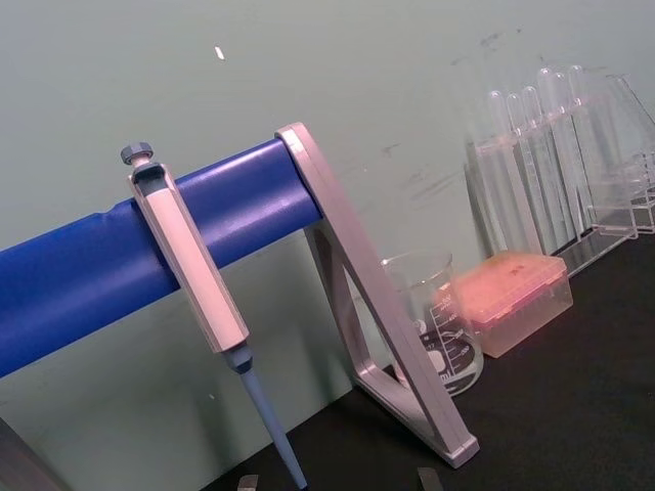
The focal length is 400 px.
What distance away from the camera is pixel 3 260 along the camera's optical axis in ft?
0.753

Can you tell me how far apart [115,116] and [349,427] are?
0.411 m

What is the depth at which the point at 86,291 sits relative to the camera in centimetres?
24.1

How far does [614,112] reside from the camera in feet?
2.163

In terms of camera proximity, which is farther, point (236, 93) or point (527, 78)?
point (527, 78)

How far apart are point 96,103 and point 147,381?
0.288 m

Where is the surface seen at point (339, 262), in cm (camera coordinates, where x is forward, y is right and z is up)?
(40.4, 1.0, -2.3)

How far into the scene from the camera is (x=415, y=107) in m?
0.527

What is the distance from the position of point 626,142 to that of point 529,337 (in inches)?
17.49

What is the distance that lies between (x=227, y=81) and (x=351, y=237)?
0.253 meters

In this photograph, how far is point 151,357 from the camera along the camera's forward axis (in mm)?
421

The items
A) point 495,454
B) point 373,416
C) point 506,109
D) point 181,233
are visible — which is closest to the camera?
point 181,233

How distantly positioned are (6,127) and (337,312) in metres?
0.364

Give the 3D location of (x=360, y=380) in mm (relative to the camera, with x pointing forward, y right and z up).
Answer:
(477, 37, -166)

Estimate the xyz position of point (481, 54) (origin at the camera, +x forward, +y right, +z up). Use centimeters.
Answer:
(56.0, 21.3, 25.9)

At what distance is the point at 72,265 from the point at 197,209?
0.080 m

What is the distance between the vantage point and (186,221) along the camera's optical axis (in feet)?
0.797

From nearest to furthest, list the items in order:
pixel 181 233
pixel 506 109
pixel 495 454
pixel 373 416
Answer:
pixel 181 233
pixel 495 454
pixel 373 416
pixel 506 109

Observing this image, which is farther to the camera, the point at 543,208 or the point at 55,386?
the point at 543,208

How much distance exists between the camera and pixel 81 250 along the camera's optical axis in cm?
24.1

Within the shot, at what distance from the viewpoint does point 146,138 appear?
16.32 inches

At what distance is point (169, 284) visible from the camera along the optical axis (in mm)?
256

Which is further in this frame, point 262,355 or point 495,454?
point 262,355
